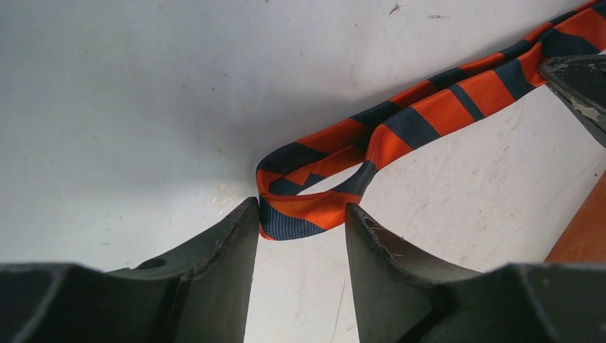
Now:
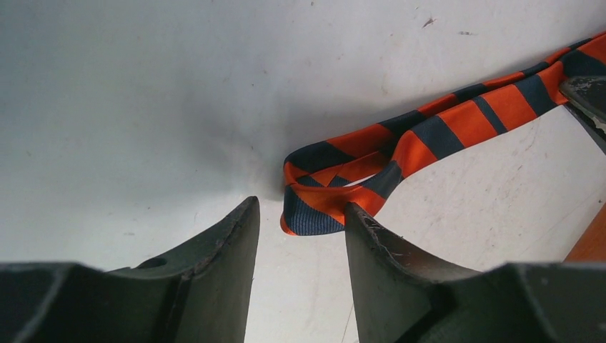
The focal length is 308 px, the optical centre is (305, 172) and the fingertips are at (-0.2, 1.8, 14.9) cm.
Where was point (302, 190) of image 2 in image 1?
[274, 200]
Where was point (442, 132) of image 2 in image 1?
[417, 123]
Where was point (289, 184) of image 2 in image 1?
[261, 193]
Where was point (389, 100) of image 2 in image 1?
[360, 92]
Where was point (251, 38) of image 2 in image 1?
[205, 42]
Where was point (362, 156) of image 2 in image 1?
[336, 152]
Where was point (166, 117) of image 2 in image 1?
[127, 128]
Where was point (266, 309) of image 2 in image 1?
[254, 304]
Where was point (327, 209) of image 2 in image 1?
[303, 215]
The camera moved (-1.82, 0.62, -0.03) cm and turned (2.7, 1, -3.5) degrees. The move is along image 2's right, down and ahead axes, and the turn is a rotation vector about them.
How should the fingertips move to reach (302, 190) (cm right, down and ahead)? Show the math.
Same point in image 1: (274, 200)
Lens distortion: small
With the camera's turn undone = (274, 200) rotated by (-2.7, -1, 3.5) degrees = (266, 213)
Parallax in x = 266 - 302 = -36 px
Pixels from centre = 266 - 305 = -39 px
Depth = (focal length · move right - pixels from centre · move ahead) / parallax = (308 · (-1.82) - (-39) · (-0.03)) / (-36) = (-560.56 - 1.17) / (-36) = -561.73 / (-36) = 15.6 cm
Right of the camera = (x - centre x) · depth / focal length = (302 - 305) · 15.6 / 308 = -0.2 cm
Down from the camera = (y - centre y) · depth / focal length = (190 - 172) · 15.6 / 308 = 0.9 cm
From the fingertips = (right, down, depth) - fingertips = (-0.2, 0.9, 15.6) - (-0.2, 1.8, 14.9) = (0.0, -0.9, 0.7) cm
If I closed now, would that point be between the fingertips? maybe
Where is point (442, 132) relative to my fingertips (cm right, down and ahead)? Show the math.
Same point in image 1: (417, 123)
Lens distortion: small
With the camera's turn undone = (417, 123) rotated by (-2.7, -1, 3.5) degrees = (413, 145)
Parallax in x = 413 - 442 = -29 px
Pixels from centre = 413 - 305 = 108 px
Depth = (focal length · move right - pixels from centre · move ahead) / parallax = (308 · (-1.82) - 108 · (-0.03)) / (-29) = (-560.56 - (-3.24)) / (-29) = -557.32 / (-29) = 19.2 cm
Right of the camera = (x - centre x) · depth / focal length = (442 - 305) · 19.2 / 308 = 8.5 cm
Down from the camera = (y - centre y) · depth / focal length = (132 - 172) · 19.2 / 308 = -2.5 cm
From the fingertips = (right, down, depth) - fingertips = (8.5, -2.5, 19.2) - (-0.2, 1.8, 14.9) = (8.7, -4.3, 4.3) cm
If I closed now, would that point be between the fingertips? no
